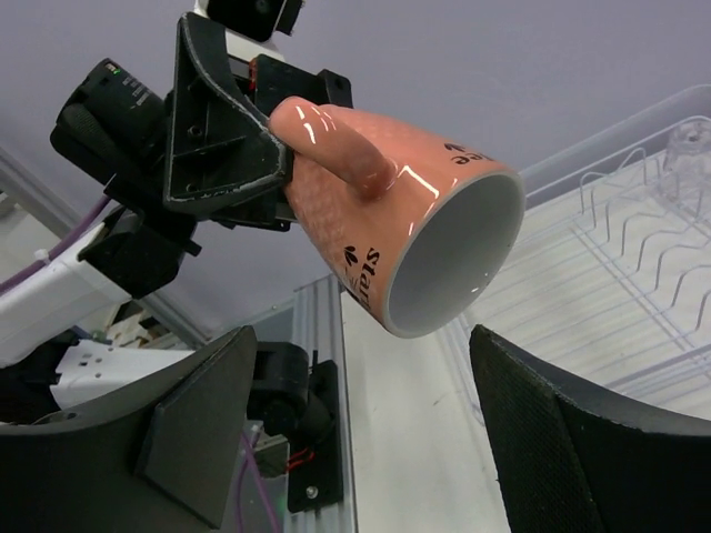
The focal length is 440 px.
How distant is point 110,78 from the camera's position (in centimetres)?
26.2

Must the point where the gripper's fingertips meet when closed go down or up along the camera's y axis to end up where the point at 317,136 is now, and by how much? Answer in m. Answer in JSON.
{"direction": "up", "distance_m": 0.055}

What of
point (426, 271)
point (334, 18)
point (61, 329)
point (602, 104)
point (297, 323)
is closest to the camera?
point (426, 271)

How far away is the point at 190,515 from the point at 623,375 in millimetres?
468

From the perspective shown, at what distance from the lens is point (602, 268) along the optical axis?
0.544 metres

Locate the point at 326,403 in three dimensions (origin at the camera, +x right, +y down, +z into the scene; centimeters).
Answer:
(-5.0, 17.1, 57.5)

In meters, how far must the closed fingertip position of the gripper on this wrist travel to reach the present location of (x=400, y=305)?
0.018

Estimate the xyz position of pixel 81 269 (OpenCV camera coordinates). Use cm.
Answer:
(-22.2, -0.3, 34.0)

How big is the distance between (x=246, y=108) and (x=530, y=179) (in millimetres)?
582

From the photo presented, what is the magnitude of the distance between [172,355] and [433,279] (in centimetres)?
38.8

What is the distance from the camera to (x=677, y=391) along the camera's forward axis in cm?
41.2

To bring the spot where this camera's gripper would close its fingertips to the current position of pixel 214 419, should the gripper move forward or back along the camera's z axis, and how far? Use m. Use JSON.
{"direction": "back", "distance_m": 0.043}

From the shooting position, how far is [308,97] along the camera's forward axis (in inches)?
10.59

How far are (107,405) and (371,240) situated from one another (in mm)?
81

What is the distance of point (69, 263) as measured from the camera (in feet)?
1.121

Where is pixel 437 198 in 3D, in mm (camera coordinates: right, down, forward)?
(20, -21, 123)

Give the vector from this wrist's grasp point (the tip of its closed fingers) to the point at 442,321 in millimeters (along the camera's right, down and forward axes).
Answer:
(32, 1, 21)

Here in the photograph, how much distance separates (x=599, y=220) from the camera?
1.960ft

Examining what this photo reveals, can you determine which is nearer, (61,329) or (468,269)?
(468,269)

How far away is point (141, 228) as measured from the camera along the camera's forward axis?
12.43 inches

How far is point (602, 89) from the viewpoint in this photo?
0.603 m

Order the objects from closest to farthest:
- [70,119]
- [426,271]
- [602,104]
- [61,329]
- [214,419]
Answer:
[214,419] → [426,271] → [70,119] → [61,329] → [602,104]

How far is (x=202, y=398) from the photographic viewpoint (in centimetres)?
9.9

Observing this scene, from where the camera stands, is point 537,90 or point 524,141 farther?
point 524,141

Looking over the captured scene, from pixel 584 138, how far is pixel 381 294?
2.104 feet

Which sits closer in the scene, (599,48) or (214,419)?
(214,419)
